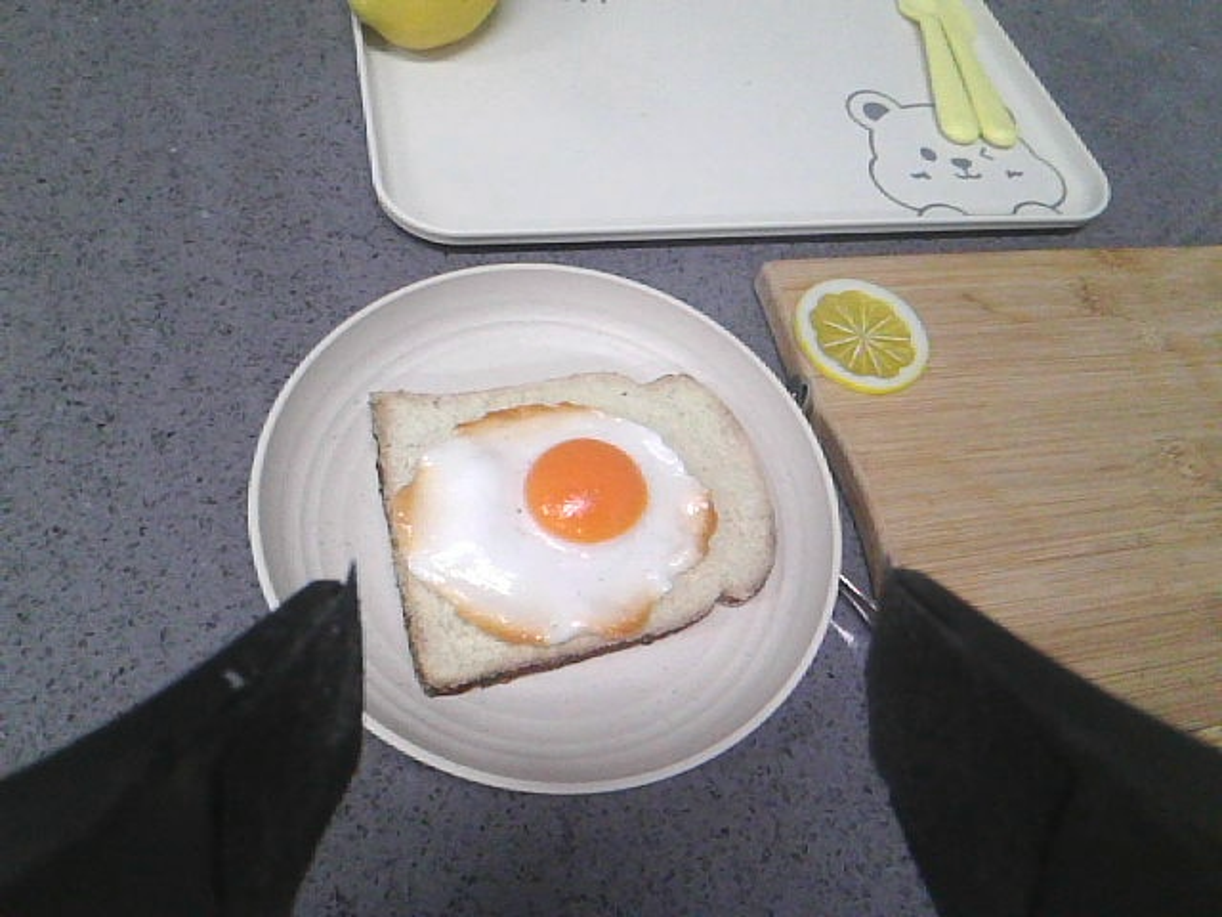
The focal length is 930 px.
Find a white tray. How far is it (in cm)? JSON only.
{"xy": [583, 119], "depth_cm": 46.2}
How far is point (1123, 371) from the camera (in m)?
0.415
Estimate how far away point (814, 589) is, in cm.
31.9
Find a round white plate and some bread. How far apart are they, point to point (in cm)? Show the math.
Round white plate: at (631, 717), depth ≈ 29.7 cm
Bread: at (455, 658), depth ≈ 28.6 cm
Difference in the image plane ≈ 5.8 cm
Depth difference = 29.7 − 28.6 = 1.1 cm
Total distance = √(difference in the image plane² + depth difference²) = √(5.8² + 1.1²) = 5.9 cm
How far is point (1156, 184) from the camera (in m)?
0.525
